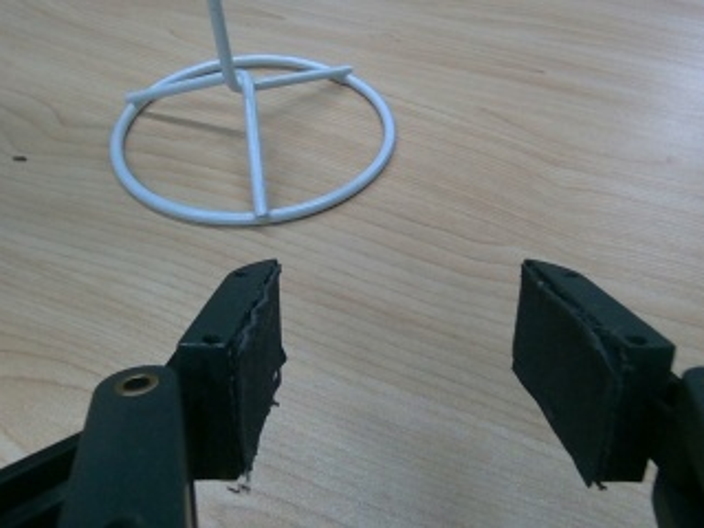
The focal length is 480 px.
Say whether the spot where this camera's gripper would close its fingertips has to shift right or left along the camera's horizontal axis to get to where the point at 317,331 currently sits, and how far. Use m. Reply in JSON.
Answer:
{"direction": "left", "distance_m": 0.022}

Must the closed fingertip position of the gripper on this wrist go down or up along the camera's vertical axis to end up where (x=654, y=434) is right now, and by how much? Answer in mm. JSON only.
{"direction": "down", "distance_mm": 19}

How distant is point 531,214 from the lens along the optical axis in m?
0.202

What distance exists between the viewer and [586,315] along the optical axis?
0.256 feet

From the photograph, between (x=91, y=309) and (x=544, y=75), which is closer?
(x=91, y=309)

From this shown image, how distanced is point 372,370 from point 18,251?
0.143 metres

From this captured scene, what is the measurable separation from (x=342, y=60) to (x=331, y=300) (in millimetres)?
177

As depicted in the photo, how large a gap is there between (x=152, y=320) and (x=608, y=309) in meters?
0.141

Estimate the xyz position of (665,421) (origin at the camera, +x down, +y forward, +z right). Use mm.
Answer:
(22, 67, 44)

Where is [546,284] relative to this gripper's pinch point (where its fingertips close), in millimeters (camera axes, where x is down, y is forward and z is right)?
(-2, -22, 27)

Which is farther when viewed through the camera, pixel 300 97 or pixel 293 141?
pixel 300 97

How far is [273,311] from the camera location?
0.092m

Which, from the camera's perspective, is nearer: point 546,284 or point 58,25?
point 546,284

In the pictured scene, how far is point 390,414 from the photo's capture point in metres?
0.144

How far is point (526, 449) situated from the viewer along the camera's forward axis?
138 millimetres

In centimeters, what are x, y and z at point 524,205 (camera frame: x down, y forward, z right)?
(-2.5, 20.5, 7.5)

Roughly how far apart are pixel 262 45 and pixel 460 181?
0.541 feet

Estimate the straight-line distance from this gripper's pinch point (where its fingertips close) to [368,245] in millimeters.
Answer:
78

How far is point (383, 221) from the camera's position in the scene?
0.198 meters

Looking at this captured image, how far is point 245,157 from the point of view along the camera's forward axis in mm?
224

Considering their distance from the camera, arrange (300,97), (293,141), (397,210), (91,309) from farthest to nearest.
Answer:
(300,97) > (293,141) > (397,210) > (91,309)

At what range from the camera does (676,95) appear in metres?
0.268

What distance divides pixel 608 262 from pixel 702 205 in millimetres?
64

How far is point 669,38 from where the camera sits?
1.032 ft

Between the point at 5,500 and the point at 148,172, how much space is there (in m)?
0.179

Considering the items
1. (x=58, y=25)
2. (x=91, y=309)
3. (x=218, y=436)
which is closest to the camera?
(x=218, y=436)

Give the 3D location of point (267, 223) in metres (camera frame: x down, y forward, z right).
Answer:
(-0.017, 0.195, -0.034)
